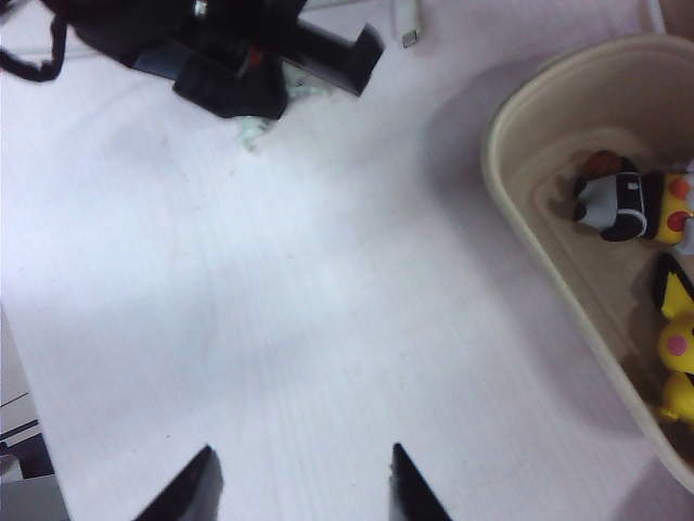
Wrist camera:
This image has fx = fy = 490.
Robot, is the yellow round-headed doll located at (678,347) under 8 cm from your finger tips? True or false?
false
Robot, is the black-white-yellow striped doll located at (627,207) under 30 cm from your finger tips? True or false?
true
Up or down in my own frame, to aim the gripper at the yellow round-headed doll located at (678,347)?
down
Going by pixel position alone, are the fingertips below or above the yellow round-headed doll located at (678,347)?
below
